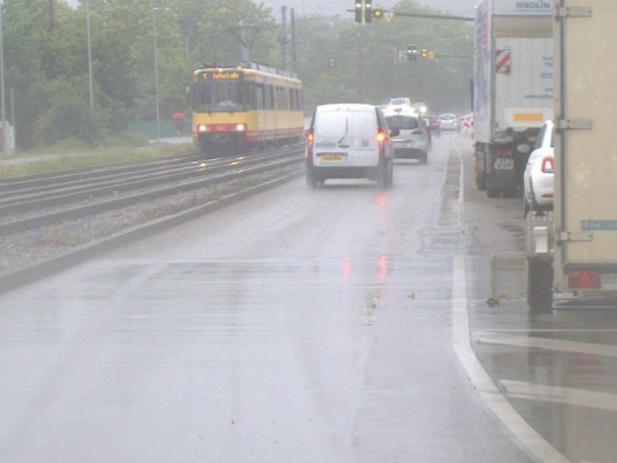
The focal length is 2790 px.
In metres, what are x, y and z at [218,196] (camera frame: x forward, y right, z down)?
(44.58, -1.43, -0.56)

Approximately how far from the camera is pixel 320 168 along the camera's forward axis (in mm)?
58815

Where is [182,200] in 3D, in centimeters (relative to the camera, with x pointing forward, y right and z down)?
(4108, -186, -45)

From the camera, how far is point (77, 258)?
91.0 ft

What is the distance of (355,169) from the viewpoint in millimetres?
59133

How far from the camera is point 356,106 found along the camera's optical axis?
58.9 metres

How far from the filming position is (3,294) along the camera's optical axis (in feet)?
75.2

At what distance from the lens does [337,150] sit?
58.7m

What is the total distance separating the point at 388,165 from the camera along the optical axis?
5890 centimetres

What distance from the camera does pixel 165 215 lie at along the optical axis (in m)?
35.6

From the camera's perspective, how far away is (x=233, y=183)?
4725 centimetres
